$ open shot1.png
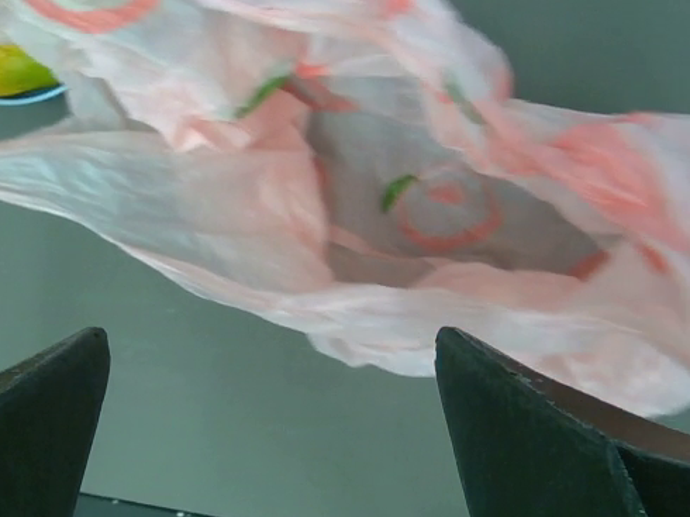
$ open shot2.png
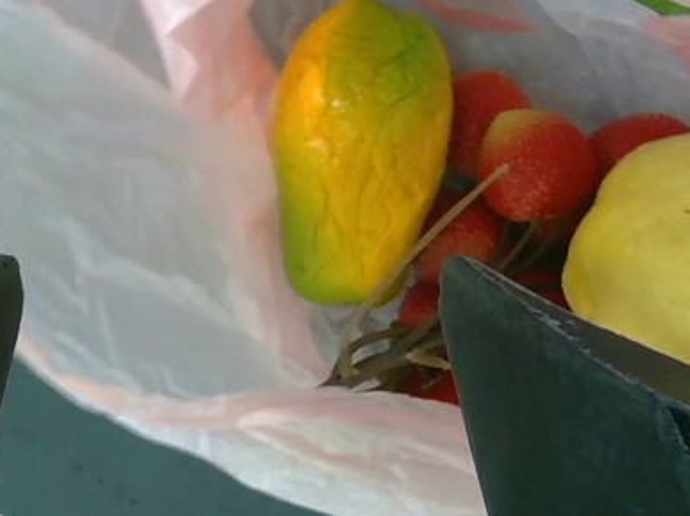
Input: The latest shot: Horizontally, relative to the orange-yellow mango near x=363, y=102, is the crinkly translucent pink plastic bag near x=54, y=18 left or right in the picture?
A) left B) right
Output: A
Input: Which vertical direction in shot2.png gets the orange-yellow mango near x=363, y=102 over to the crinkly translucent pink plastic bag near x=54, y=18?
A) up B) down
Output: A
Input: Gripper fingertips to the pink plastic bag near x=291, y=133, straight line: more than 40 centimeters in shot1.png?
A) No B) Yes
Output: A
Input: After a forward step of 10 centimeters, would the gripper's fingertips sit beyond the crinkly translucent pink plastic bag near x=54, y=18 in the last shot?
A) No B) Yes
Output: B
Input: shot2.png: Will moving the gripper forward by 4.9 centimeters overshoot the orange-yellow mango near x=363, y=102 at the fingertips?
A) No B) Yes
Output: A
